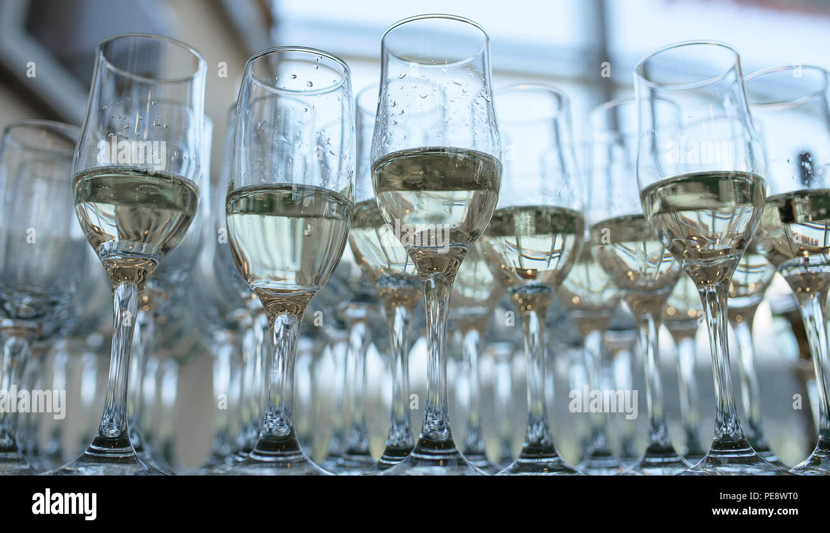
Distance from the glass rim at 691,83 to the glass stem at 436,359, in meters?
Roughly 0.192m.
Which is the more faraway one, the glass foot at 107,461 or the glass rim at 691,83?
The glass rim.
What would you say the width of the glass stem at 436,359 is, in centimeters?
Roughly 0.8cm.
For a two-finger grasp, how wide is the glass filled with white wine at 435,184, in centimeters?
Roughly 5.7cm.
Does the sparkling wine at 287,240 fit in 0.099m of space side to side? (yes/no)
Yes.
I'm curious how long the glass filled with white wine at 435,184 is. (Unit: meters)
Roughly 0.213m.
